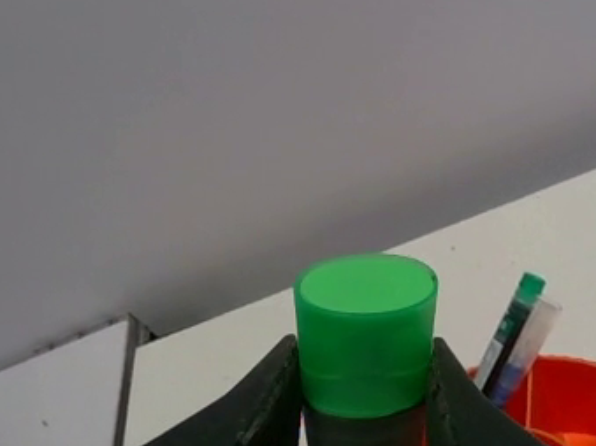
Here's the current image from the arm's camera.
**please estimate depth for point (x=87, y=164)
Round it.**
Somewhere near 48 centimeters.

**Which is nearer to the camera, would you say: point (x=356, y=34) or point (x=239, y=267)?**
Point (x=356, y=34) is the nearer one.

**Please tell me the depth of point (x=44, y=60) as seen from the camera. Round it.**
Roughly 43 centimeters.

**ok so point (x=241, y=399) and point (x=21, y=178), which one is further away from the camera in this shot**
Point (x=21, y=178) is deeper.

